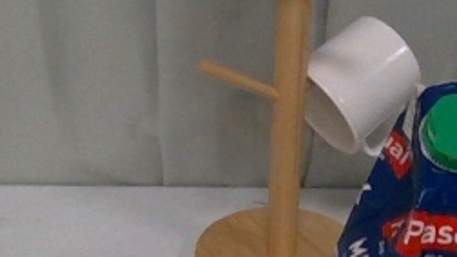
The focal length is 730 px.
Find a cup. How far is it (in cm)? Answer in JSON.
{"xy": [361, 73], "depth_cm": 46.8}
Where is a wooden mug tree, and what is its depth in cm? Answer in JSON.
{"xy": [265, 256], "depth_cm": 53.5}
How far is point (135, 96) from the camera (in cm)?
57.4
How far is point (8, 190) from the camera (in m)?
0.632
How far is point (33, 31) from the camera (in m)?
0.533
